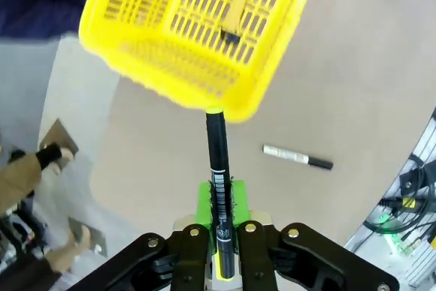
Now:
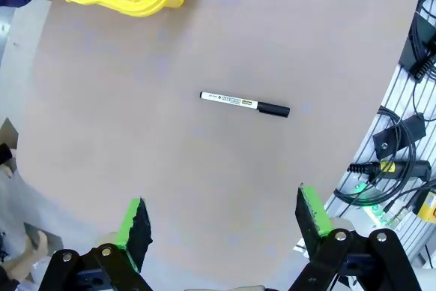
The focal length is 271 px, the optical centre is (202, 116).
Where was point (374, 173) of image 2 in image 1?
[397, 207]
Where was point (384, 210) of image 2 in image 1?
[402, 239]
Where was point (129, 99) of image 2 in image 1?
[203, 146]
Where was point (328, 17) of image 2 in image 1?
[372, 90]
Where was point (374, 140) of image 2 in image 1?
[400, 179]
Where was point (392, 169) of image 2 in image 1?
[412, 205]
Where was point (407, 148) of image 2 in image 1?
[427, 188]
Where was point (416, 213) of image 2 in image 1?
[430, 242]
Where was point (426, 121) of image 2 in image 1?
out of view
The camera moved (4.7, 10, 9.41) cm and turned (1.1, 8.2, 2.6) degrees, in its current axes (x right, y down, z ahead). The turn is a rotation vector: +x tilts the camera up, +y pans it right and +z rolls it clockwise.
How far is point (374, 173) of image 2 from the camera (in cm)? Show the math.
In image 1: (397, 207)
Lens distortion: too large to triangulate
Depth by eye ≈ 51.9 cm
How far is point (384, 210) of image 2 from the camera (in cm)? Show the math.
In image 1: (402, 239)
Lens distortion: too large to triangulate
Depth by eye ≈ 51.0 cm
